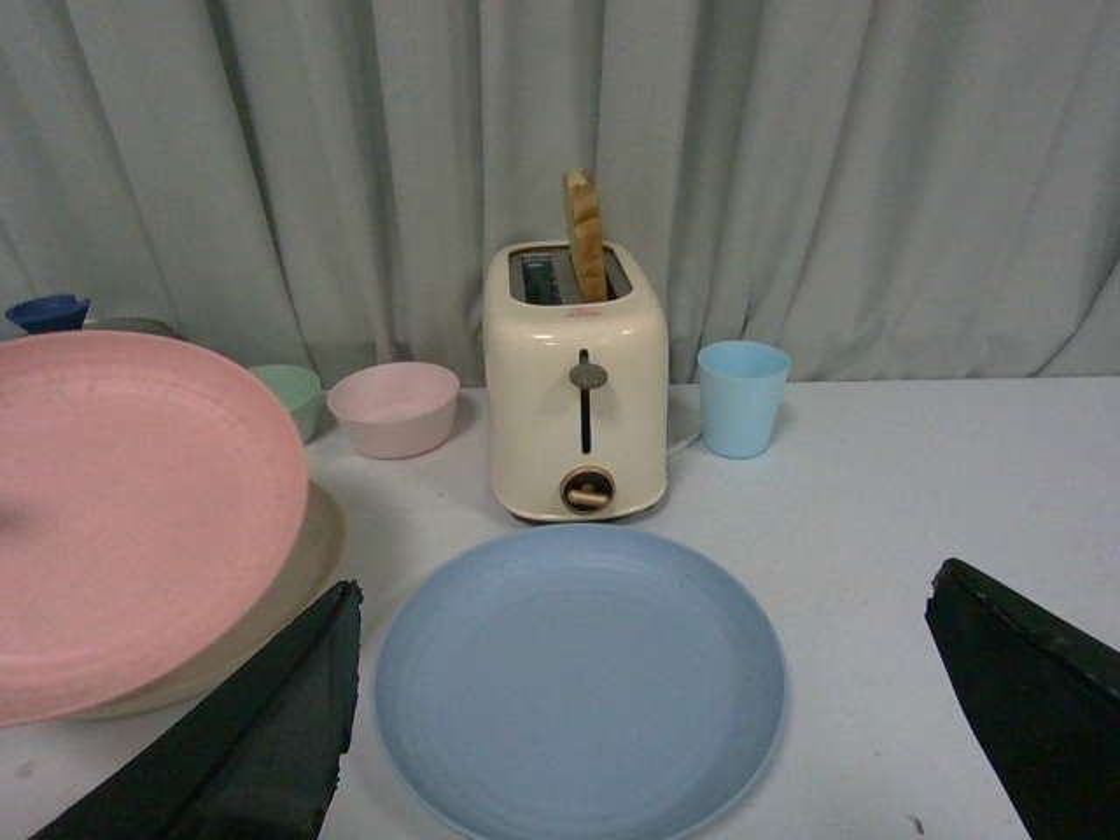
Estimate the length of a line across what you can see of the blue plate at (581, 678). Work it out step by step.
True size ≈ 22.0 cm
Edges: (375, 682), (784, 682)
Size in pixels = 784 − 375 = 409 px
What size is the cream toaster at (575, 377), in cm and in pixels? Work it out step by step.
True size ≈ 18.8 cm
Edges: (575, 272), (575, 518)
Size in pixels = 518 − 272 = 246 px
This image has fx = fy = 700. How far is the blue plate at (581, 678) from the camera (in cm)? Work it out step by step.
Depth = focal length × true size ÷ size in pixels = 700 × 22.0 ÷ 409 = 37.7 cm
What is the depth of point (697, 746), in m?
0.35
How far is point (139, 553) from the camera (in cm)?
37.7
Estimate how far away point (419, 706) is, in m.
0.37
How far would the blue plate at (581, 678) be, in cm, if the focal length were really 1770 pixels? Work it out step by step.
Depth = focal length × true size ÷ size in pixels = 1770 × 22.0 ÷ 409 = 95.2 cm
